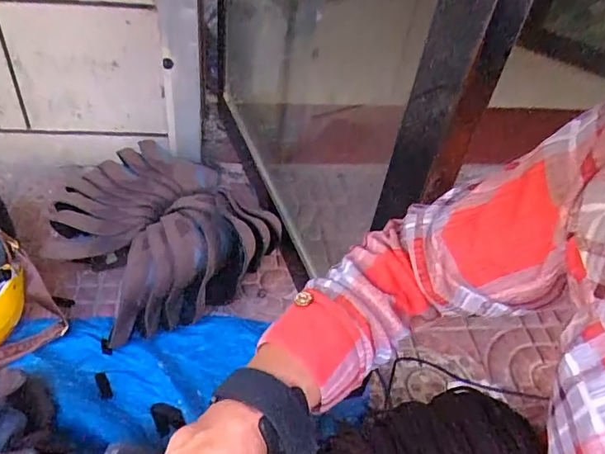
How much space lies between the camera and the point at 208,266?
881 millimetres

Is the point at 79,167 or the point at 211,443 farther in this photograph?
the point at 79,167

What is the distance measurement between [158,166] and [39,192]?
0.345 m

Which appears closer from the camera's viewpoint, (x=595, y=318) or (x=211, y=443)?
(x=595, y=318)

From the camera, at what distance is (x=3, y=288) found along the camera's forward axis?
74.4 cm

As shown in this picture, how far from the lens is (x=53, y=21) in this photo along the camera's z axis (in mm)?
893

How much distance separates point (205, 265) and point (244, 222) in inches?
4.33

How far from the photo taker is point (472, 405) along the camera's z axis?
15.56 inches

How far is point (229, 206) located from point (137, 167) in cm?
25.2

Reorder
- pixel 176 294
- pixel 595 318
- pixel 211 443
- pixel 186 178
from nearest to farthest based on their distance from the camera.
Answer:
pixel 595 318, pixel 211 443, pixel 176 294, pixel 186 178

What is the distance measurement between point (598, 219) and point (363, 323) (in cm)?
14.3

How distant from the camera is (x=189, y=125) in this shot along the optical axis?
1.242 m

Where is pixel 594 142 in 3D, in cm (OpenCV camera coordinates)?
(13.9, -4.1, 23.9)

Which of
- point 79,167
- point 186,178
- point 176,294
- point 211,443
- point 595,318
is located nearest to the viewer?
point 595,318

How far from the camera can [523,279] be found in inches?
11.25

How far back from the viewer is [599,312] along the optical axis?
21.9 centimetres

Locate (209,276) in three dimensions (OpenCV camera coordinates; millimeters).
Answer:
(-180, 94, 896)

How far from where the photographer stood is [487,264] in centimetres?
29.3

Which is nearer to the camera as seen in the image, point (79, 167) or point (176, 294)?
point (176, 294)

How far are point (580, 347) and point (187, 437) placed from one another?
20.0 centimetres

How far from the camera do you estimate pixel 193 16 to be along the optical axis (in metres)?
1.043

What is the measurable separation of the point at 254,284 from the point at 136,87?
1.764 ft

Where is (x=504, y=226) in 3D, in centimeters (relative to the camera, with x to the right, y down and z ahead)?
(11.5, 0.0, 28.0)
